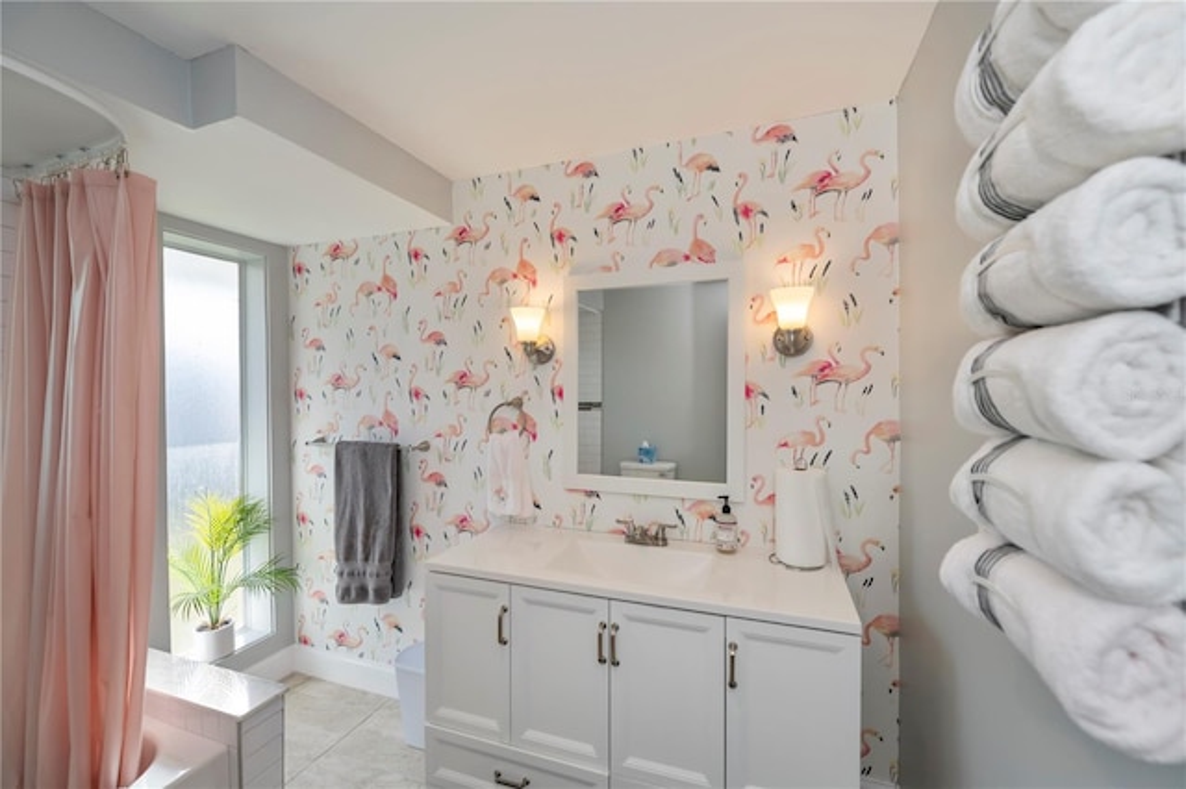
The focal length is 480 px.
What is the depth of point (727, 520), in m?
1.81
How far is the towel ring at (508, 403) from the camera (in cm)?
219.8
